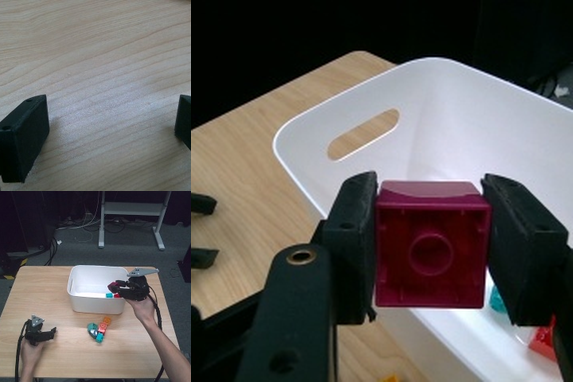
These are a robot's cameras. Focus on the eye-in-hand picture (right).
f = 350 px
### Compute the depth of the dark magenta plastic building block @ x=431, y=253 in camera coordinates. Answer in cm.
In camera coordinates, the dark magenta plastic building block @ x=431, y=253 has a depth of 9.7 centimeters.

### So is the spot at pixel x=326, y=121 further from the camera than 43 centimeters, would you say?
no

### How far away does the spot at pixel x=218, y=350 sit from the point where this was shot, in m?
The spot at pixel x=218, y=350 appears at a camera distance of 0.064 meters.

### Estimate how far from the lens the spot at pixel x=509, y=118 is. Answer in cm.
Looking through the camera, the spot at pixel x=509, y=118 is about 28.6 centimeters away.

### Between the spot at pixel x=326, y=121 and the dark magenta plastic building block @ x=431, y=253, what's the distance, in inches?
In the real scene, the spot at pixel x=326, y=121 and the dark magenta plastic building block @ x=431, y=253 are separated by 8.7 inches, point to point.

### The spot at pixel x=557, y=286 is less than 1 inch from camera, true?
no

